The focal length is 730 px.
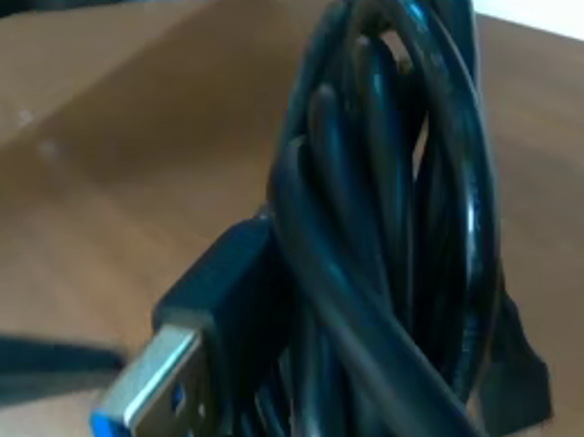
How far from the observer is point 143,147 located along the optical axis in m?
0.860

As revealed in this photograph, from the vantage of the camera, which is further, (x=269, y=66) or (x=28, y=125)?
(x=28, y=125)

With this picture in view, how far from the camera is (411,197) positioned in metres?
0.100

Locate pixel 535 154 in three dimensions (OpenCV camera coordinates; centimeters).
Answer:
(21.3, -5.6, 62.4)

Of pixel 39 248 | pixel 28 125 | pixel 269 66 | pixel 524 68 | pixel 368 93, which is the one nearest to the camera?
pixel 368 93

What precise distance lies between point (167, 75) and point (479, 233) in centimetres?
89.8

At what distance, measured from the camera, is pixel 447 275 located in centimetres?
10.3

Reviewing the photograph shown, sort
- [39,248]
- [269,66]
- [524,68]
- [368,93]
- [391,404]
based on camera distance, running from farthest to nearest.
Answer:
[269,66] → [39,248] → [524,68] → [368,93] → [391,404]

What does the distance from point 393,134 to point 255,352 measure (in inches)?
1.43

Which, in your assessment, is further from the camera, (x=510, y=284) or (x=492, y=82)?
(x=492, y=82)

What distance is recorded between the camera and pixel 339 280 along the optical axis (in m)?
0.088

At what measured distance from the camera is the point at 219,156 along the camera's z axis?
0.791 metres

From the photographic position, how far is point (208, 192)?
2.479 feet

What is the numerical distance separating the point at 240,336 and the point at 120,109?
0.879m

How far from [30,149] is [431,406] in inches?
37.26

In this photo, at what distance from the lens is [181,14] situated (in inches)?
41.78

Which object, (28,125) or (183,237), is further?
(28,125)

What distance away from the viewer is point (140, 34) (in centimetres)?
104.0

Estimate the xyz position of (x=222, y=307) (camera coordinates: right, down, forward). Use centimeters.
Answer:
(-0.9, 1.2, 9.7)

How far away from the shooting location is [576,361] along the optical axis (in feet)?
1.561

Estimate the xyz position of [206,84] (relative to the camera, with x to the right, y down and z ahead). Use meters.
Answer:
(-0.103, -0.164, 0.911)

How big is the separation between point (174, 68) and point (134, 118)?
9.8 cm

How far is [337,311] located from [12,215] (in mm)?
836
